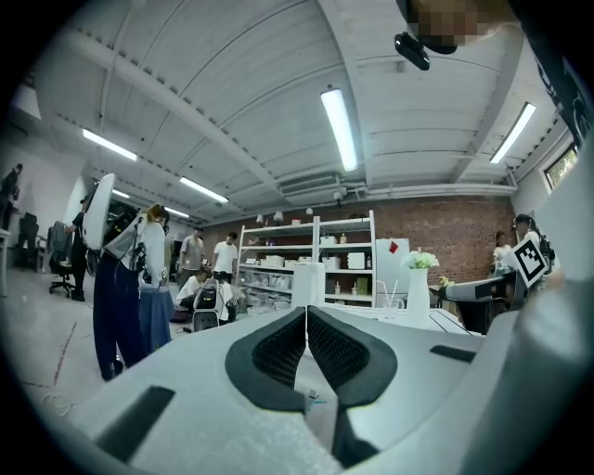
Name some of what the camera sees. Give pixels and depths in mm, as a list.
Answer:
- kettle (308, 283): 502 mm

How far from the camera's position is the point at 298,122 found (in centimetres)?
160.6

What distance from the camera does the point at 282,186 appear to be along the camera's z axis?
3.06 metres

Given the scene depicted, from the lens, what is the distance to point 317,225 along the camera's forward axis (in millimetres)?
2518

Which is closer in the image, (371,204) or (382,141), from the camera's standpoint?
(382,141)

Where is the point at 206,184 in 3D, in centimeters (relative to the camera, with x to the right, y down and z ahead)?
(-239.3, -135.1, 305.2)

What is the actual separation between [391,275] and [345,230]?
1.22m

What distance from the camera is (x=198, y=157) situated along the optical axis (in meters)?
2.14

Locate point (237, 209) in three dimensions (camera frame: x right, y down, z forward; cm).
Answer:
(-207.7, -91.7, 430.9)

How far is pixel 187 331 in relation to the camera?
132.8 centimetres

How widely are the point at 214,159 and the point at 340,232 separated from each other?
2.92 metres

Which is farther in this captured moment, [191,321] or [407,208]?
[407,208]

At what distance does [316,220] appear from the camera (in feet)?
8.37

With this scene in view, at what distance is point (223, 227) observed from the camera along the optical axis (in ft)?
15.92

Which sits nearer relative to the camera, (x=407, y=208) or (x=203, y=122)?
(x=203, y=122)

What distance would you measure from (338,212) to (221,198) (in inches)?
108.85

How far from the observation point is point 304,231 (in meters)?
2.98

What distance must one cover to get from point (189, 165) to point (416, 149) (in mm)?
4304
